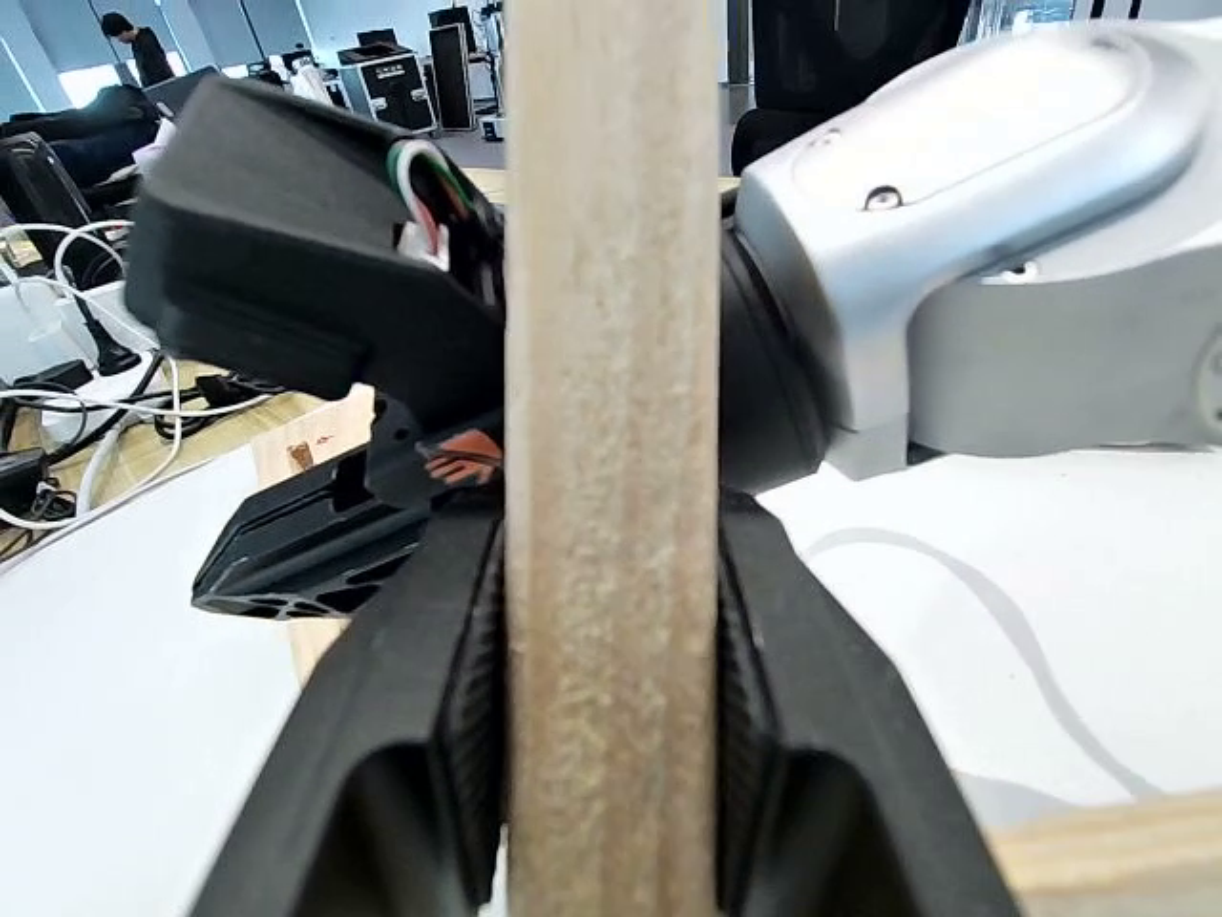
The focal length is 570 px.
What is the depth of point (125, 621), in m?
0.33
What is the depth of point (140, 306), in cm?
6.5
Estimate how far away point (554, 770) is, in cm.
6.5
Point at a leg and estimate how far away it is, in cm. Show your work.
Position in the image: (611, 289)
Edges: (506, 458), (716, 458)
Size in pixels = 716 − 506 = 210 px
Real size ≈ 2.4 cm
Depth = focal length × real size / size in pixels = 570 × 2.4 / 210 = 6.5 cm
